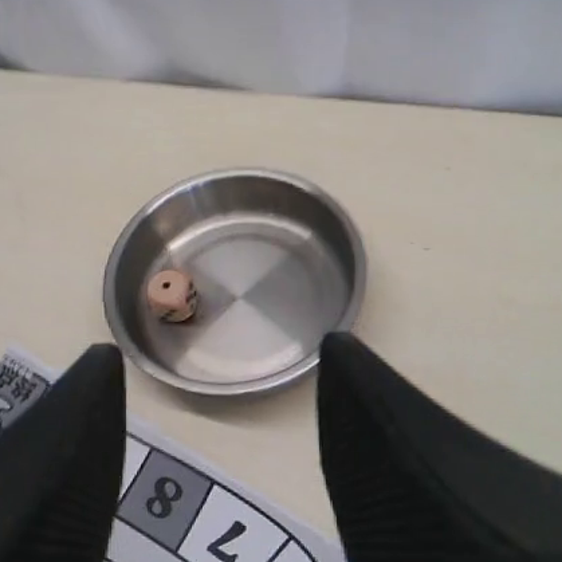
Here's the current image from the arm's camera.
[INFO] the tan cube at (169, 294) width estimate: 1.4 in
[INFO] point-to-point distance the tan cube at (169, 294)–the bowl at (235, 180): 4.1 in
